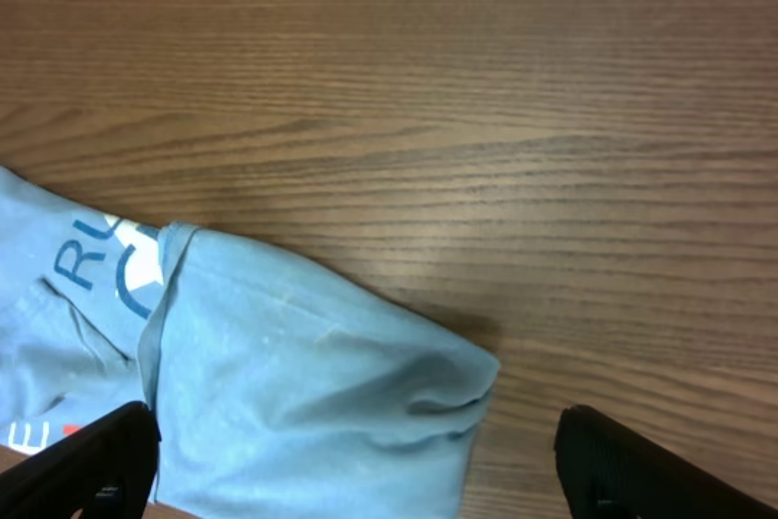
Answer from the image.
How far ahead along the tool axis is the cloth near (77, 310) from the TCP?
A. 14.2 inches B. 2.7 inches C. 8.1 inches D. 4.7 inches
C.
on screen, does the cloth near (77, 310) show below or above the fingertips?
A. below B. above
B.
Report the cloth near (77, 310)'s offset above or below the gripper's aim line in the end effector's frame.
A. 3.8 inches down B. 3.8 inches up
A.
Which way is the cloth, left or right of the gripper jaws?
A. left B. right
A.
